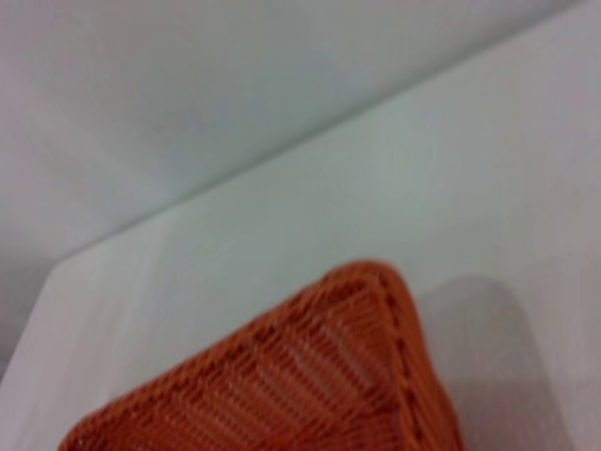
The basket near 310,385 from point 522,249, distance? No need to be exact. Write numbers in words.
thirteen centimetres
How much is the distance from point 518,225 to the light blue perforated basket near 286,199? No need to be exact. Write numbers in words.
no light blue perforated basket in this image
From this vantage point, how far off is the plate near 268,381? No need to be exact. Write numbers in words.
can't see any plate
